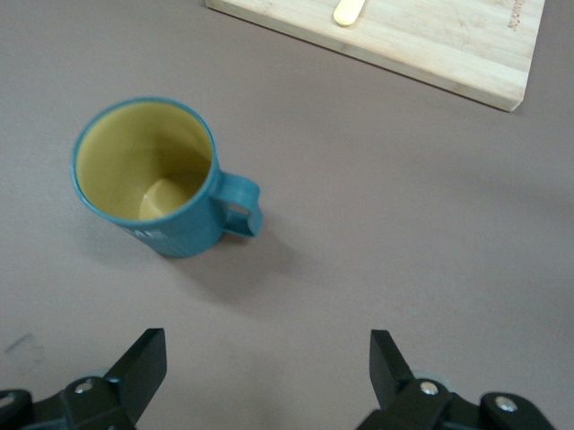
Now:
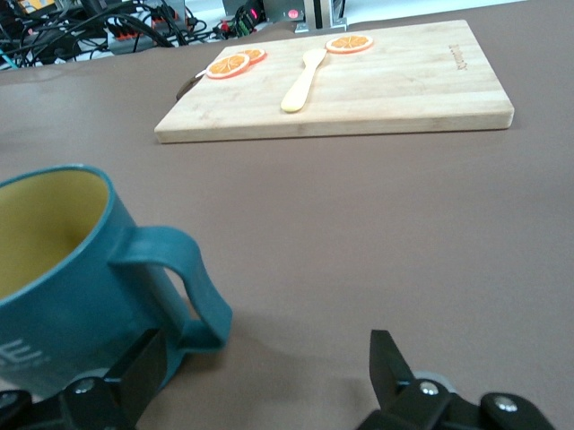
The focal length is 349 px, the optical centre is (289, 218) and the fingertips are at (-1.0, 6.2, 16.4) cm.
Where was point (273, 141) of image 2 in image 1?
[315, 49]
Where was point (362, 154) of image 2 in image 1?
[387, 95]
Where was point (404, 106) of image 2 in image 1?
[440, 58]
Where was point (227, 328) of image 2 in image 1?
[258, 227]
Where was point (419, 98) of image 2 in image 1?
[457, 53]
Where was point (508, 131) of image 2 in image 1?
[508, 114]
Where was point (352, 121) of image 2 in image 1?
[391, 58]
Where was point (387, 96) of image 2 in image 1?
[431, 38]
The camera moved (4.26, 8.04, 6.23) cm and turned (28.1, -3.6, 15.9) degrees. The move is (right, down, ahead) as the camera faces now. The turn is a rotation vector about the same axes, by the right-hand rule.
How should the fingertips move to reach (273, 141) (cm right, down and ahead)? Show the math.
Match in image 1: (315, 49)
Lens distortion: small
With the camera's turn undone = (315, 49) rotated by (-28.1, 3.6, -15.9) degrees = (313, 226)
Disparity in y = 226 - 141 = 85 px
Pixels from centre = 226 - 218 = 8 px
Depth = (focal length × move down - pixels from centre × move ahead) / disparity = (349 × 8.04 - 8 × 6.23) / 85 = (2805.96 - 49.84) / 85 = 2756.12 / 85 = 32.4 cm
Right of the camera = (x - centre x) × depth / focal length = (273 - 289) × 32.4 / 349 = -1.5 cm
Down from the camera = (y - centre y) × depth / focal length = (141 - 218) × 32.4 / 349 = -7.1 cm
From the fingertips = (right, down, depth) - fingertips = (-1.5, -7.1, 32.4) - (-1.0, 6.2, 16.4) = (-0.5, -13.3, 16.0) cm
Between the fingers? no
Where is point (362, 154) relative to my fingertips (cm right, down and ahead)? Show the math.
Match in image 1: (387, 95)
Lens distortion: small
With the camera's turn undone = (387, 95) rotated by (-28.1, 3.6, -15.9) degrees = (391, 245)
Disparity in y = 245 - 154 = 91 px
Pixels from centre = 245 - 218 = 27 px
Depth = (focal length × move down - pixels from centre × move ahead) / disparity = (349 × 8.04 - 27 × 6.23) / 91 = (2805.96 - 168.21) / 91 = 2637.75 / 91 = 29.0 cm
Right of the camera = (x - centre x) × depth / focal length = (362 - 289) × 29.0 / 349 = 6.1 cm
Down from the camera = (y - centre y) × depth / focal length = (154 - 218) × 29.0 / 349 = -5.3 cm
From the fingertips = (right, down, depth) - fingertips = (6.1, -5.3, 29.0) - (-1.0, 6.2, 16.4) = (7.1, -11.5, 12.6) cm
Between the fingers? no
